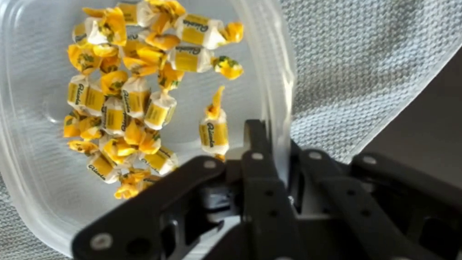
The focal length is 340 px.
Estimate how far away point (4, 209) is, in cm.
31.2
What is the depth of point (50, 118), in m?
0.273
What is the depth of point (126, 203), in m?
0.100
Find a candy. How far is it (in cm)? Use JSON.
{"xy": [201, 31], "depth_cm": 17.9}
